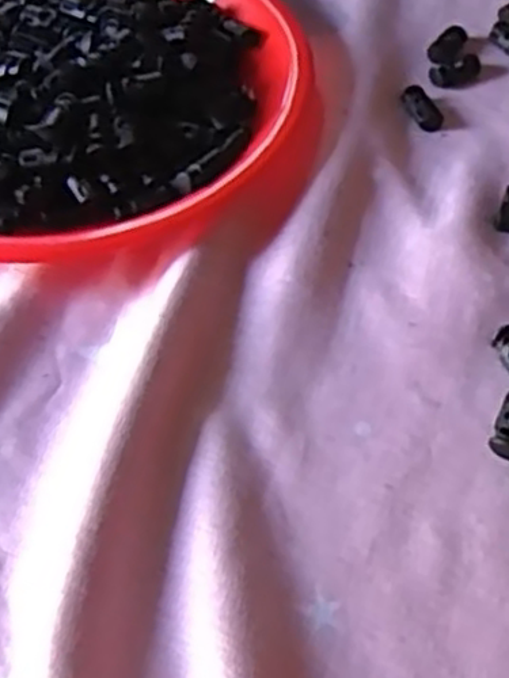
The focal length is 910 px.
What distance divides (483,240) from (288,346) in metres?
0.104

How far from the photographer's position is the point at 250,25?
1.576ft

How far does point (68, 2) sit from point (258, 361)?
24.0 centimetres

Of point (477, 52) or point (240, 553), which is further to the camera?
point (477, 52)

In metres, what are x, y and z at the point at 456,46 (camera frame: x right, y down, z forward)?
(0.111, -0.161, 0.494)

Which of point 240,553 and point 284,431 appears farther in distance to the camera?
point 284,431

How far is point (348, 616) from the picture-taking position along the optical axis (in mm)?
317

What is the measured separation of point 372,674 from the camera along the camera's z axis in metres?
0.306

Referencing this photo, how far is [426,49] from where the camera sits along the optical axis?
0.489 meters

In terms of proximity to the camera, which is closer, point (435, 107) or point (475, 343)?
point (475, 343)

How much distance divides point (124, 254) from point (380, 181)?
5.00 inches

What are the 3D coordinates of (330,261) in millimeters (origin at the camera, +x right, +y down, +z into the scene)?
(33, -35, 403)

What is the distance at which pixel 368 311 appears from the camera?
392 mm

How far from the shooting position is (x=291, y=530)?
333 millimetres

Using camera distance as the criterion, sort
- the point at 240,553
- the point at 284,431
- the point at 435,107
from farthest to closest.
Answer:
the point at 435,107, the point at 284,431, the point at 240,553

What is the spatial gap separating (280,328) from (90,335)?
8.0cm

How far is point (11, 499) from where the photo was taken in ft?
1.105

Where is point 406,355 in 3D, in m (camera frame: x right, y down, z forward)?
(0.061, 0.006, 0.379)

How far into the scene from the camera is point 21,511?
1.095ft

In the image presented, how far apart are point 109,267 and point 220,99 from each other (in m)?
0.108

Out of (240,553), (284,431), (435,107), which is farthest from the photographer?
(435,107)

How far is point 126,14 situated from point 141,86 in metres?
0.074

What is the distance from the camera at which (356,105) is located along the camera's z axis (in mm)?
453
